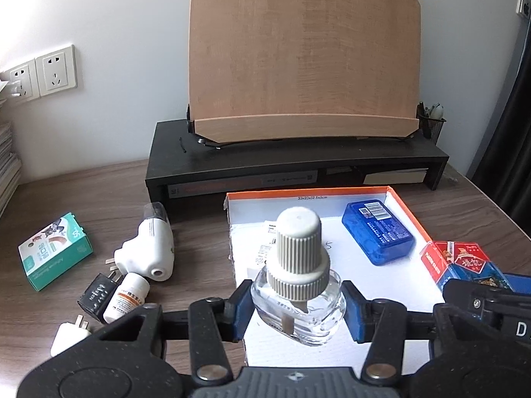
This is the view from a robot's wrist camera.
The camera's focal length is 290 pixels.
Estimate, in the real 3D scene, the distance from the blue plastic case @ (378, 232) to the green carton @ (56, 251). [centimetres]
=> About 40.3cm.
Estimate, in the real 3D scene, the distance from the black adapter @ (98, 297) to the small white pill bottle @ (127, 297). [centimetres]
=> About 4.2cm.
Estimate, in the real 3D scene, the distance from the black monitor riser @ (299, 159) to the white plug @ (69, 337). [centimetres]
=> About 34.5cm.
